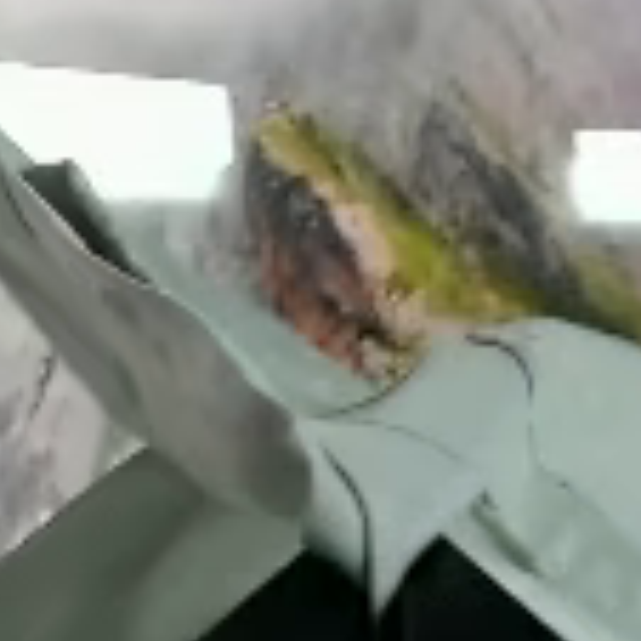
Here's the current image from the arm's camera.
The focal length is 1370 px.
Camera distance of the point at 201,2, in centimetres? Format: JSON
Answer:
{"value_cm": 49.6}
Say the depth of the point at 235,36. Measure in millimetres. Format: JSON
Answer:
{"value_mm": 502}
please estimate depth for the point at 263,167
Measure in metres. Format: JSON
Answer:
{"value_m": 0.500}
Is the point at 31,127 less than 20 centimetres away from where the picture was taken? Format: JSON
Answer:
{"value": false}
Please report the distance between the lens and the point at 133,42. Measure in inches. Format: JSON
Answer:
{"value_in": 18.8}
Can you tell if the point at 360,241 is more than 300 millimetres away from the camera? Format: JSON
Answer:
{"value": true}
